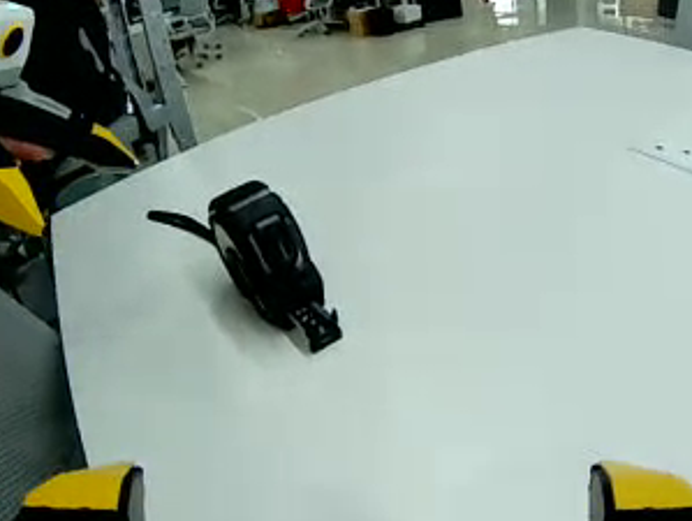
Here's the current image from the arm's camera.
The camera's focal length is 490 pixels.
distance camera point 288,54 419.3 centimeters
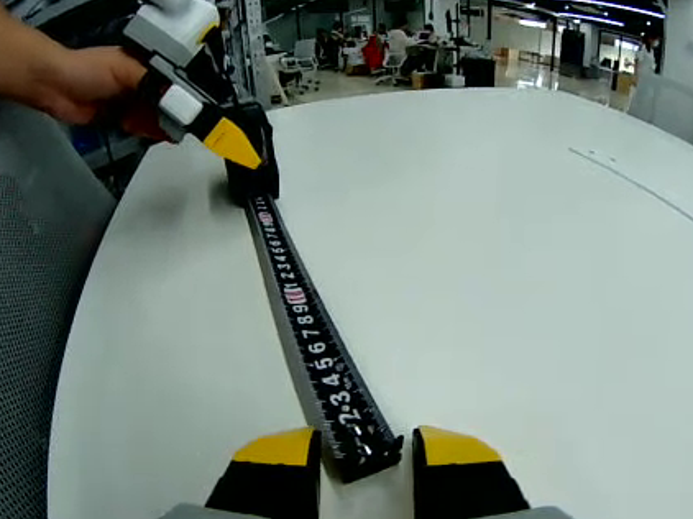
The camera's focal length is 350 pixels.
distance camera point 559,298 18.1 centimeters
